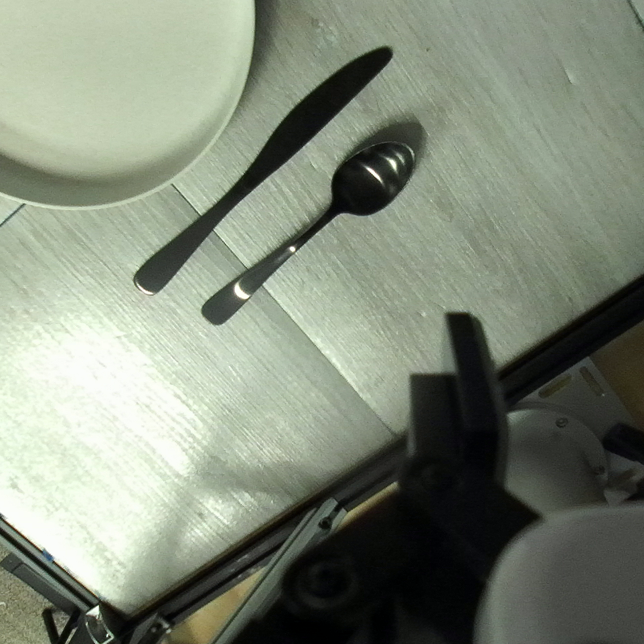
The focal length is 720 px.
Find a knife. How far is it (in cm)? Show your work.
Location: (339, 90)
Endpoints: (138, 288), (378, 48)
Span in the image = sqrt((378 - 138)^2 + (288 - 48)^2) = 339 px
True span: about 23.8 cm
Distance = focal length * true span / span in the image = 720 * 23.8 / 339 = 50.5 cm
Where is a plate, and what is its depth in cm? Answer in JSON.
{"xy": [57, 82], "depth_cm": 46.7}
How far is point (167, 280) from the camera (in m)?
0.523
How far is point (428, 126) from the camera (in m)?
0.484
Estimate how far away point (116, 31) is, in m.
0.455
